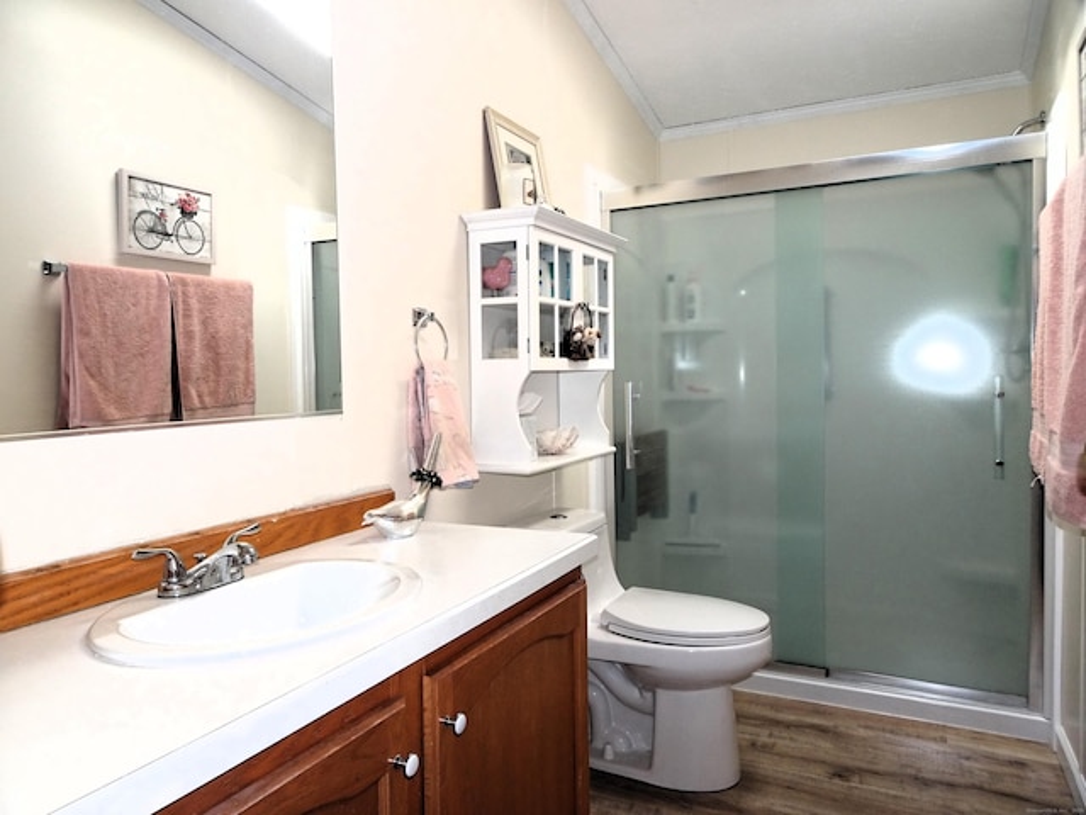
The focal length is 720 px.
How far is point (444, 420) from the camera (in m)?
1.673
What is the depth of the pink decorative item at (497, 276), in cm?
188.3
